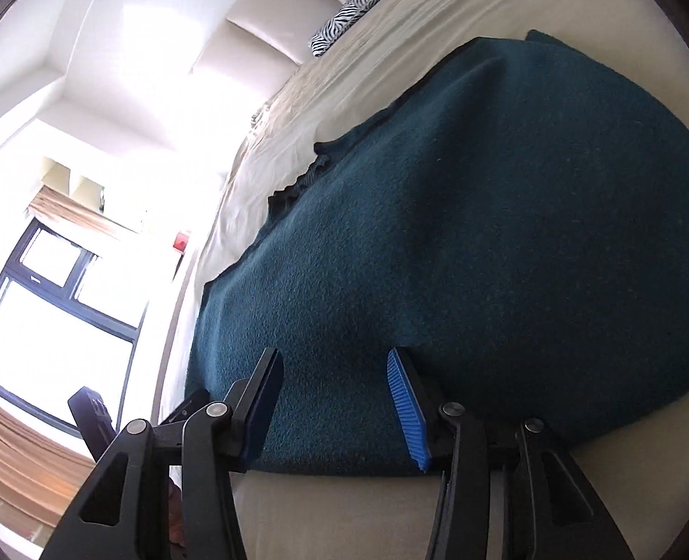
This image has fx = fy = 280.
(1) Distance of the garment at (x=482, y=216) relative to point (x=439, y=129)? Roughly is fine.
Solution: 69 millimeters
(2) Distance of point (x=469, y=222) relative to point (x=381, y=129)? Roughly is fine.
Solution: 136 millimeters
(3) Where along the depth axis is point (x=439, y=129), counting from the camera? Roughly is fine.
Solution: 141 millimeters
